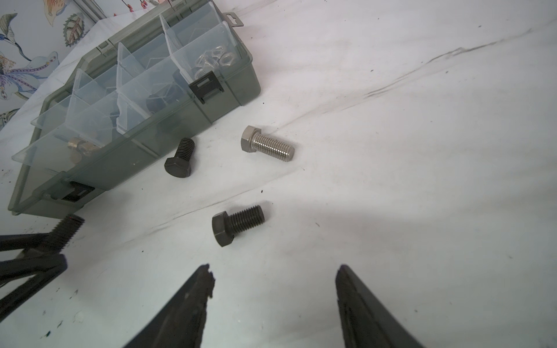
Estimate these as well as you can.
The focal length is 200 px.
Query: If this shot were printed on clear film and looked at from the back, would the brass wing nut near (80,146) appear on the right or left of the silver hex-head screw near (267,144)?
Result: right
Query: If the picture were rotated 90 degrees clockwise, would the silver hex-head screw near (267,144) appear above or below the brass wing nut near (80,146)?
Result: below
